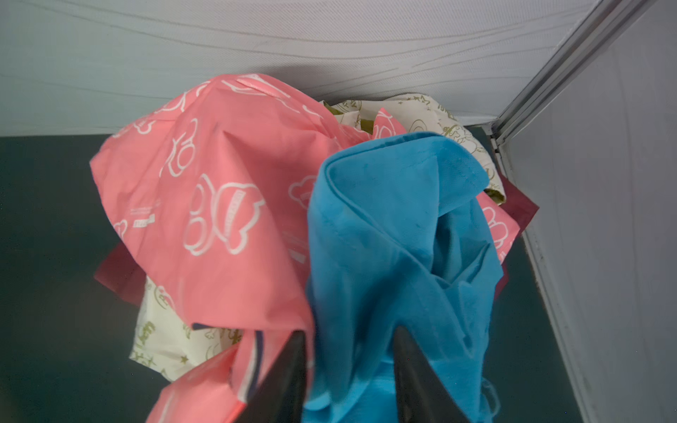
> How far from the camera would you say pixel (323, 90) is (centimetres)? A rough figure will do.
Approx. 35cm.
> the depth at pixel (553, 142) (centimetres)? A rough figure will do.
Approx. 37cm.
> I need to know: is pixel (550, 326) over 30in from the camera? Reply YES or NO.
NO.
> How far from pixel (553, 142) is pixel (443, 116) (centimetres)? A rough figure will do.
Approx. 19cm.
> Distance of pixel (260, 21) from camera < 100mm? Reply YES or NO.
NO.
